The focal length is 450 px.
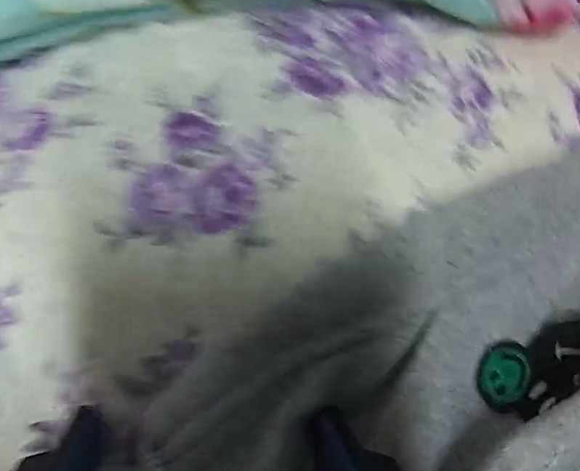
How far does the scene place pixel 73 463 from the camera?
0.078 m

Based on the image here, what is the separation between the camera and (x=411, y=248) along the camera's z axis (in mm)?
129

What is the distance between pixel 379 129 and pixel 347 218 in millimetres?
34

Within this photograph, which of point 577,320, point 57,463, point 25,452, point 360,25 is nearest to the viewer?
point 57,463

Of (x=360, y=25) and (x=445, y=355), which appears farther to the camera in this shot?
(x=360, y=25)

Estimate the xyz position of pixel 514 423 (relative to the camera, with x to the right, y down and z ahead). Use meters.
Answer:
(0.068, 0.050, 0.111)

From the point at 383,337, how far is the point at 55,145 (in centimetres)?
11.8

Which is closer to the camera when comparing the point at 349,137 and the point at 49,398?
the point at 49,398

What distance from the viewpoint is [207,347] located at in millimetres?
115

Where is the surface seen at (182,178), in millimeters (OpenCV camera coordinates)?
(-31, -17, 129)

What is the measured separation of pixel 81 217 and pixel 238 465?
0.276 ft

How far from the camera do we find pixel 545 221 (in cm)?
13.6

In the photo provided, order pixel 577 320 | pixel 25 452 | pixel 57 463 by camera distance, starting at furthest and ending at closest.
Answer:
pixel 577 320 → pixel 25 452 → pixel 57 463

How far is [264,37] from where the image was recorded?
0.489ft

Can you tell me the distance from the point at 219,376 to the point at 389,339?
0.048 metres

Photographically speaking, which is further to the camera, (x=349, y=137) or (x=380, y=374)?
(x=349, y=137)

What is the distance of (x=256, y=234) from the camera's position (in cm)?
12.6

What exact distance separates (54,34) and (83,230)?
0.261 feet

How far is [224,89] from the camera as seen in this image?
0.461 feet

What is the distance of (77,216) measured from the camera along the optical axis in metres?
0.123

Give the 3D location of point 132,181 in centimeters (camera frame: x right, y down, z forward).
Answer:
(-4.6, -1.7, 12.8)

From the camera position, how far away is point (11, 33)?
0.417 ft

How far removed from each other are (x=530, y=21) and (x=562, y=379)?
0.138 meters
